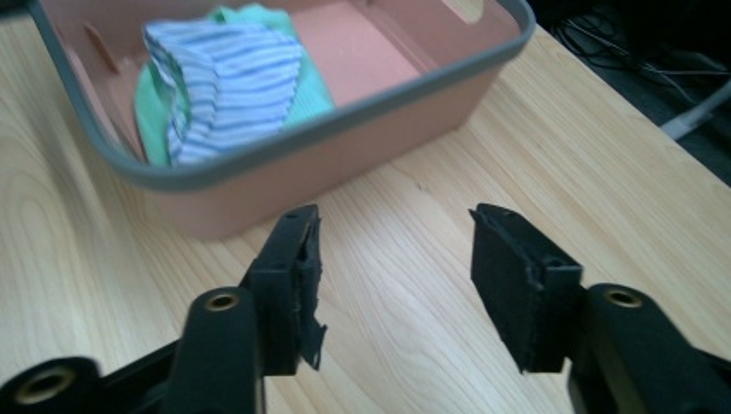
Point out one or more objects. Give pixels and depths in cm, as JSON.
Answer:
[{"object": "green cloth", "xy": [311, 95], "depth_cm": 25.6}, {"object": "striped cloth", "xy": [228, 81], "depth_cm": 25.7}, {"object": "bin", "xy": [345, 130], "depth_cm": 18.7}]

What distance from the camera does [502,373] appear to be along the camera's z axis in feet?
0.719

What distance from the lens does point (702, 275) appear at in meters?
0.273

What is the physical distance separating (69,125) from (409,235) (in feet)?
0.807

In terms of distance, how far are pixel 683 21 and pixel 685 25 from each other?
2.4 centimetres

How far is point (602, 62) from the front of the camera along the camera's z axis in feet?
4.785

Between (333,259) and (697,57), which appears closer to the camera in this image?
(333,259)

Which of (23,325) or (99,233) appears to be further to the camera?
(99,233)

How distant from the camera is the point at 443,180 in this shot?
0.922 feet

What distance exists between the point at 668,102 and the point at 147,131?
5.755ft

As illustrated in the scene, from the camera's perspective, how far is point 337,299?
0.226 metres

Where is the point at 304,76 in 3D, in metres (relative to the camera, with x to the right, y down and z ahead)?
(-0.042, -0.093, 0.265)

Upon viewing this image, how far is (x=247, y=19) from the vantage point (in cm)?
28.3

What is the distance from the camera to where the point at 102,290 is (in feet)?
0.684

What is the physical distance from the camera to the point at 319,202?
0.841 feet

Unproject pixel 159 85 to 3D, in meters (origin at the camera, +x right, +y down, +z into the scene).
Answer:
(-0.143, -0.086, 0.260)

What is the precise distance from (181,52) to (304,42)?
0.109 meters
